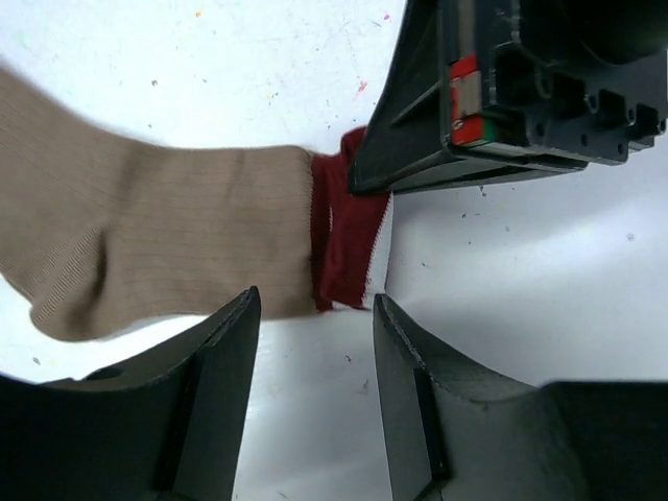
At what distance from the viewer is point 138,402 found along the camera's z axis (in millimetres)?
58

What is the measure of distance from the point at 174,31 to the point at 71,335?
0.523 ft

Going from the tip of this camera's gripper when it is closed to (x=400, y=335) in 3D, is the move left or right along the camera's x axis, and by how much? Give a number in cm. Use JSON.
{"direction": "right", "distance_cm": 2.3}

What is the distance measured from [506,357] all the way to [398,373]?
118mm

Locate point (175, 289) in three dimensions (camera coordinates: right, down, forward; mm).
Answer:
(-73, 17, 191)

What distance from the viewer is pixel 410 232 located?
0.196 meters

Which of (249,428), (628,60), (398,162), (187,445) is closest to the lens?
(187,445)

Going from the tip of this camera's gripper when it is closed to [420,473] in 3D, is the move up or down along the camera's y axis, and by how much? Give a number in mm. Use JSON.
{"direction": "down", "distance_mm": 21}

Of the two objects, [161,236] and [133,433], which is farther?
[161,236]

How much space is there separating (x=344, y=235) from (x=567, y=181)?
11.8 centimetres

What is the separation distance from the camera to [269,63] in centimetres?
20.8

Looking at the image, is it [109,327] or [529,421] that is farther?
[109,327]

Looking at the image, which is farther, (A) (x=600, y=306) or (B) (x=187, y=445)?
(A) (x=600, y=306)

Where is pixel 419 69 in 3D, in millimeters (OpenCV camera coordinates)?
(29, -63, 138)

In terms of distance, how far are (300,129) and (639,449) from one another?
0.192 metres

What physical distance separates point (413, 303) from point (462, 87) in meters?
0.116

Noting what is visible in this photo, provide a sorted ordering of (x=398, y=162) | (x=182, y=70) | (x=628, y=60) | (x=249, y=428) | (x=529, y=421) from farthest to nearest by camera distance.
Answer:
(x=182, y=70), (x=249, y=428), (x=398, y=162), (x=628, y=60), (x=529, y=421)

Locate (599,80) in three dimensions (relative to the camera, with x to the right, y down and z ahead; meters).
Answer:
(0.065, -0.042, 0.099)

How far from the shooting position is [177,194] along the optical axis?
0.197 meters

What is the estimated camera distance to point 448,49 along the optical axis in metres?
0.097

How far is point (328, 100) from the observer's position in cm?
20.5

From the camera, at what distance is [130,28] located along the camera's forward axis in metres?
0.210

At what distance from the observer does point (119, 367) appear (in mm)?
79

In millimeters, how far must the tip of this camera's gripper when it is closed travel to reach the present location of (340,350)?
48

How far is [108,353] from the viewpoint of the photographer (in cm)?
18.6

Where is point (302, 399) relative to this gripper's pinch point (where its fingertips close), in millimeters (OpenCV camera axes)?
(-8, 49, 36)
